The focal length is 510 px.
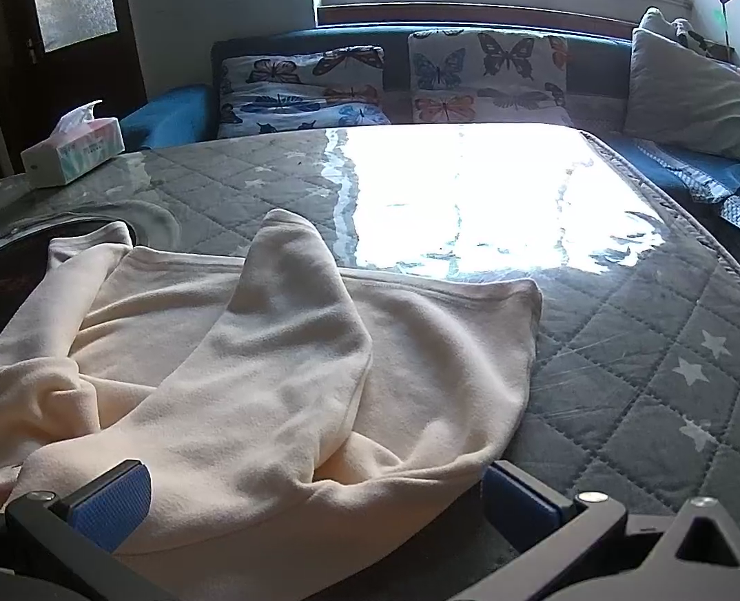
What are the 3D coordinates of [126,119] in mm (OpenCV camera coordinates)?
(-746, -587, 1411)

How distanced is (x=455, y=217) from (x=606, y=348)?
177mm

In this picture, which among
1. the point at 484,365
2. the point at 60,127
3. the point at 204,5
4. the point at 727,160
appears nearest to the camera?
the point at 484,365

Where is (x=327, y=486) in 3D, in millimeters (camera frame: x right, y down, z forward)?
(-13, 60, 158)

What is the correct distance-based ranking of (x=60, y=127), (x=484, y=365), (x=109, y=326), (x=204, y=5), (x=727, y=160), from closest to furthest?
1. (x=484, y=365)
2. (x=109, y=326)
3. (x=60, y=127)
4. (x=727, y=160)
5. (x=204, y=5)

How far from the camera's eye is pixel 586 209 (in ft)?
1.356

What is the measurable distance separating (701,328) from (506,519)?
24.3cm

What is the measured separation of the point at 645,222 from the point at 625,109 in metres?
1.748

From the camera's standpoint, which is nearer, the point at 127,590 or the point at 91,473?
the point at 127,590

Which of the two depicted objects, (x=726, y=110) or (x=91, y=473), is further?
(x=726, y=110)

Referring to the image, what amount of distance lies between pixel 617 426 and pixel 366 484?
13.2cm

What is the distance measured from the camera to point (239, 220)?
416 mm

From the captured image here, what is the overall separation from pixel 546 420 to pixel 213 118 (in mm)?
1806

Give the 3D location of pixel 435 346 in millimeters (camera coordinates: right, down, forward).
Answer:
(32, 22, 252)

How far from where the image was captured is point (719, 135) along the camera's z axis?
159.4 cm

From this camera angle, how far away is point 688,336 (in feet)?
0.880

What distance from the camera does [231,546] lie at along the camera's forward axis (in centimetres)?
14.8

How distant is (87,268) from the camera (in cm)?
30.3

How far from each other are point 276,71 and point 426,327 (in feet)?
5.703

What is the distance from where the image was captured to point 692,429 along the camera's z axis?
0.693ft

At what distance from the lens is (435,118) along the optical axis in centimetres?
168.1

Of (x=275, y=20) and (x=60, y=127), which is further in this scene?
(x=275, y=20)

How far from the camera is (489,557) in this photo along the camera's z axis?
0.554 feet
